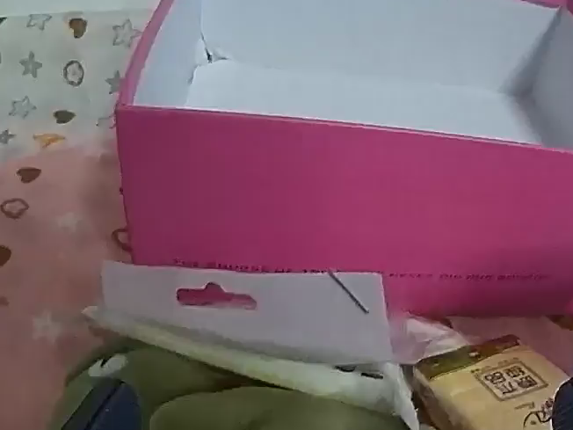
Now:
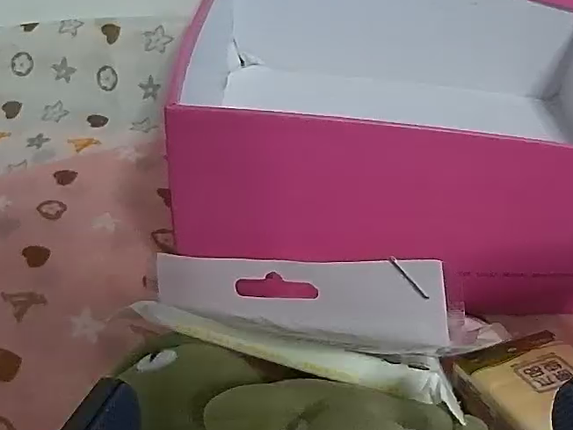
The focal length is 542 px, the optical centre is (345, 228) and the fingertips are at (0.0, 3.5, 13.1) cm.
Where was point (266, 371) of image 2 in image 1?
[216, 379]
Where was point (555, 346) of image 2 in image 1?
[519, 351]
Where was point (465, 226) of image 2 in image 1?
[430, 229]
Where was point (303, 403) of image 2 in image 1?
[250, 413]
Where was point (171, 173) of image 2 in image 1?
[124, 176]
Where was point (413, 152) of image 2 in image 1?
[370, 153]
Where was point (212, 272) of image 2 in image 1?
[152, 280]
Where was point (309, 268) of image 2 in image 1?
[248, 279]
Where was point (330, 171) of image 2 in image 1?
[284, 172]
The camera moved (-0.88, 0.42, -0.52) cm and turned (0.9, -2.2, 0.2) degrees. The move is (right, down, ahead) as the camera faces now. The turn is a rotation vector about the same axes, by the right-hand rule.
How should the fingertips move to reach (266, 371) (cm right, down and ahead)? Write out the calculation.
Match in image 1: (216, 379)
Lens distortion: too large to triangulate
Depth ≈ 17.8 cm
Right of the camera = (x - centre x) · depth / focal length = (266 - 345) · 17.8 / 542 = -2.6 cm
Down from the camera = (y - centre y) · depth / focal length = (371 - 228) · 17.8 / 542 = 4.7 cm
From the fingertips = (right, down, depth) - fingertips = (-2.6, 4.7, 17.8) - (0.0, 3.5, 13.1) = (-2.6, 1.2, 4.7) cm
Would closing now pinch that exact spot? no
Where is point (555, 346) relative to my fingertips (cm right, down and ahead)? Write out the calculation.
Match in image 1: (519, 351)
Lens distortion: too large to triangulate
Depth ≈ 22.4 cm
Right of the camera ≈ 9.3 cm
Down from the camera ≈ 5.2 cm
From the fingertips = (right, down, depth) - fingertips = (9.3, 5.2, 22.4) - (0.0, 3.5, 13.1) = (9.3, 1.7, 9.3) cm
Would closing now pinch that exact spot? no
